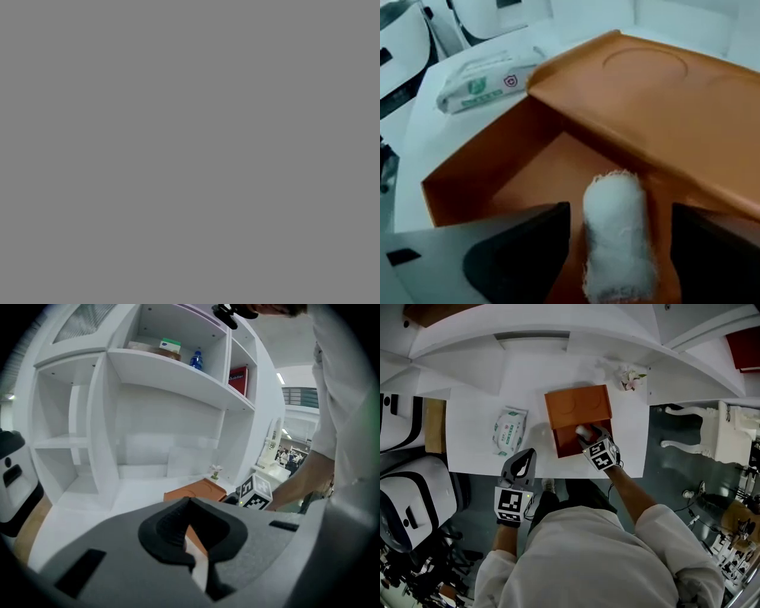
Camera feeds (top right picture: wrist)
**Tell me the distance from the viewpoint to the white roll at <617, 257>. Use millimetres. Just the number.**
85

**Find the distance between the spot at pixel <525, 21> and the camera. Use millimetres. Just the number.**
897

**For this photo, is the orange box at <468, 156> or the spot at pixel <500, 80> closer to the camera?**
orange box at <468, 156>

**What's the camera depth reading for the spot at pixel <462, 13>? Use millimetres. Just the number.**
779

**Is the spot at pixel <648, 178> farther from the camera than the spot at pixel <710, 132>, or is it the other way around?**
spot at pixel <648, 178>

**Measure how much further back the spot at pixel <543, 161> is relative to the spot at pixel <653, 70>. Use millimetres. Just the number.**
44

